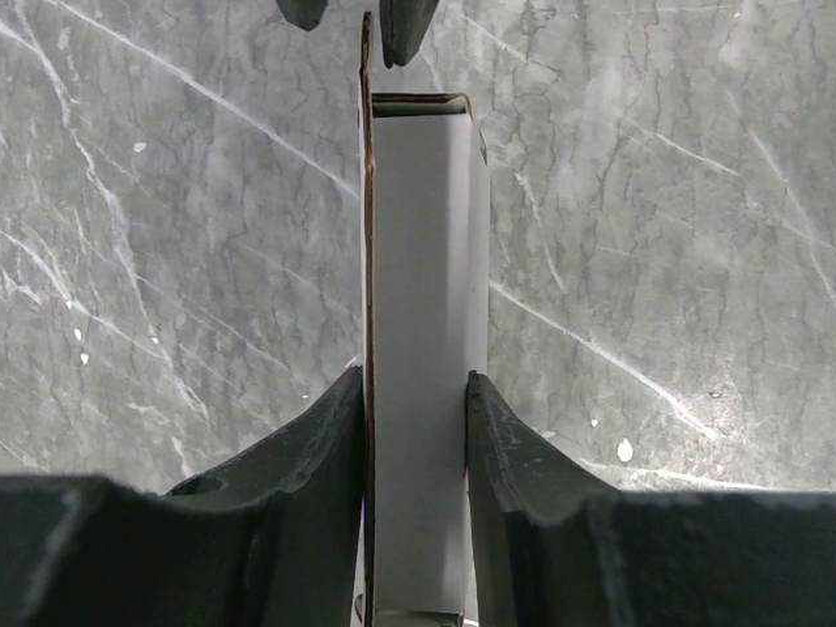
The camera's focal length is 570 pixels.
I need the distance between the fingertips and the paper box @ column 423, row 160. Measure in metres. Leave out the unit.
=> 0.057
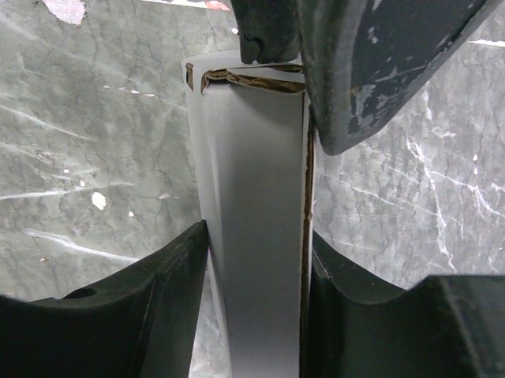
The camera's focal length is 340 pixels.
I need the distance between the fingertips and the box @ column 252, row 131. Measure in metres. Leave out the unit.
=> 0.067
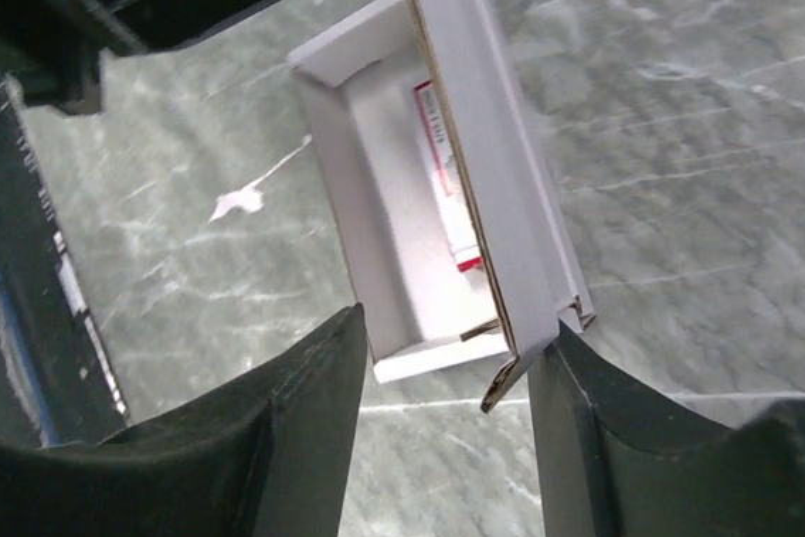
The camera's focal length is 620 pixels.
I need the distance between the fingertips and the box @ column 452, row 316. Measure in metres. Leave out the unit.
=> 0.093
